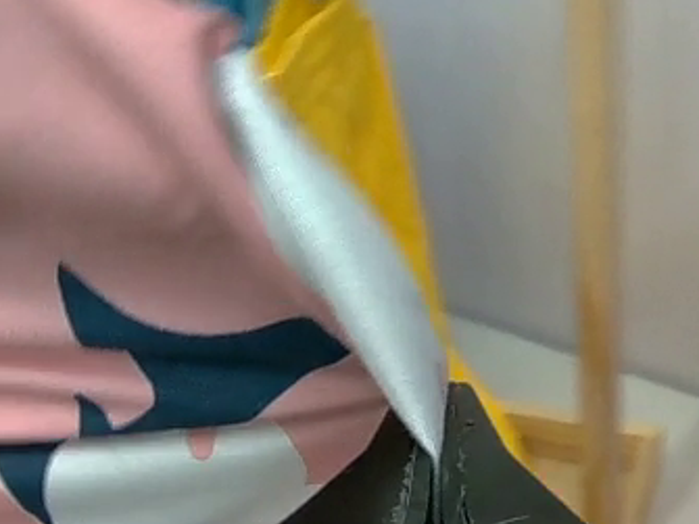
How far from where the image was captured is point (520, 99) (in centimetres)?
70.7

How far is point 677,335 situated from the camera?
701 mm

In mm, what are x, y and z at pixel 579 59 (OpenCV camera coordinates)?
(105, -93, 370)

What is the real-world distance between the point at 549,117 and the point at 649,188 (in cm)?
10.5

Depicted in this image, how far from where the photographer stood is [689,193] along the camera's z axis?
0.63m

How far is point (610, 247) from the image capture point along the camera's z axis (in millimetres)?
418

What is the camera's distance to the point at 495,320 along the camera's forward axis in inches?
33.76

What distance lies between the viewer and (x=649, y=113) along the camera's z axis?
0.63 meters

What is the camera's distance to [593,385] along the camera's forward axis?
471mm

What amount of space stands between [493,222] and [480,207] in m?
0.02

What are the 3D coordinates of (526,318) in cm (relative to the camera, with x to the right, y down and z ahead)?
(18.2, 5.3, 82.2)

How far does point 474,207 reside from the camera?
0.81m

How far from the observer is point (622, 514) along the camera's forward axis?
1.828 ft

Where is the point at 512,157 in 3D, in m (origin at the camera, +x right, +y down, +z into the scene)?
(0.149, -0.098, 0.743)
